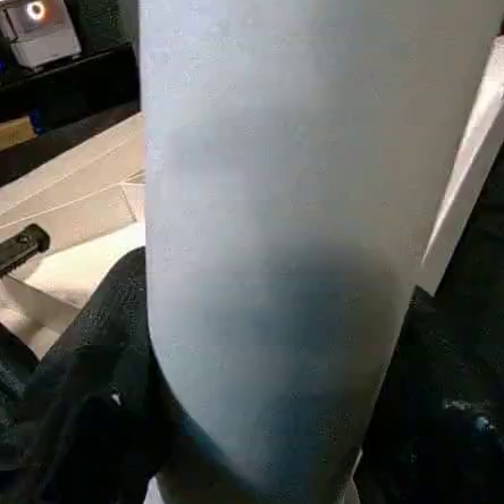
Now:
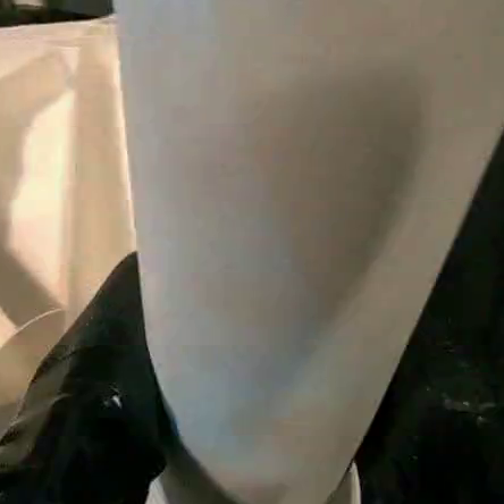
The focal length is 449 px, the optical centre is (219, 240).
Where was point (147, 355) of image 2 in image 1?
on the gripper
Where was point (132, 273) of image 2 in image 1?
on the gripper
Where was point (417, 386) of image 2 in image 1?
on the gripper
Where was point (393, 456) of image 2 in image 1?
on the gripper
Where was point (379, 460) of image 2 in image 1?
on the gripper
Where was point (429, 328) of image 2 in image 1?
on the gripper
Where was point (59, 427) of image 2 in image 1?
on the gripper
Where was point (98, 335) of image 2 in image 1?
on the gripper
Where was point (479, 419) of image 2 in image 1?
on the gripper
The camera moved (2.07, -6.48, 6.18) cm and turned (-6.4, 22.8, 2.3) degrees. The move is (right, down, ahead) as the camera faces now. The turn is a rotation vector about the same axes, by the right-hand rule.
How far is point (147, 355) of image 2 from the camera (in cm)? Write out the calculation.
In image 1: it moves with the camera, so can't triangulate
Depth by eye ≈ 7.0 cm
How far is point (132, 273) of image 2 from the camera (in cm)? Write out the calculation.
In image 1: it moves with the camera, so can't triangulate
Depth by eye ≈ 8.2 cm
